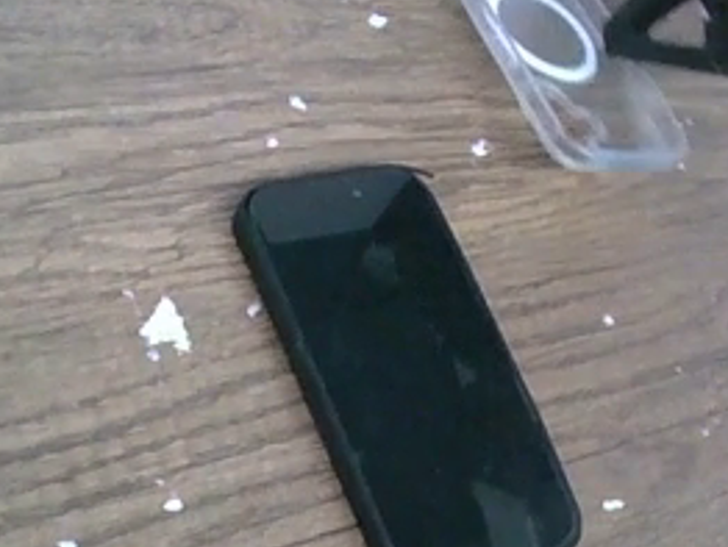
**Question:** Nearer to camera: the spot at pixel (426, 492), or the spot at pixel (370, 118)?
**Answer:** Going with the spot at pixel (426, 492).

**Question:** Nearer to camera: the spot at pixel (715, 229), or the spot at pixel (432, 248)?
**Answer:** Going with the spot at pixel (432, 248).

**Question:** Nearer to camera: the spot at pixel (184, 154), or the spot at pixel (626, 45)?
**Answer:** Going with the spot at pixel (184, 154).

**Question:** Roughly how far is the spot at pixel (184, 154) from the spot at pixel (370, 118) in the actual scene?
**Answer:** I get 8.0 cm.

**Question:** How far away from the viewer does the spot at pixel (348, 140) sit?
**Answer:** I'd say 41.5 cm.

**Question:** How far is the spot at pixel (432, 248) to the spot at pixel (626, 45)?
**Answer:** approx 14.8 cm

